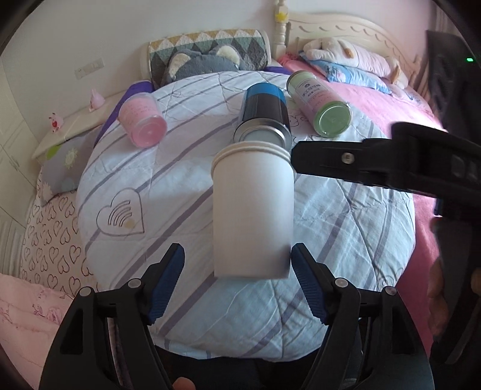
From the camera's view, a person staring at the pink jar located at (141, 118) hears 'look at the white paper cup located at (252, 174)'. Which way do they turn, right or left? right
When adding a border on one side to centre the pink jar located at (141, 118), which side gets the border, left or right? left
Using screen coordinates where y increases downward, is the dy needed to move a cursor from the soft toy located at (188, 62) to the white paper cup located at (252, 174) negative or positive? positive
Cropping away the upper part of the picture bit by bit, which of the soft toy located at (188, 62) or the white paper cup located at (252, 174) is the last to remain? the white paper cup
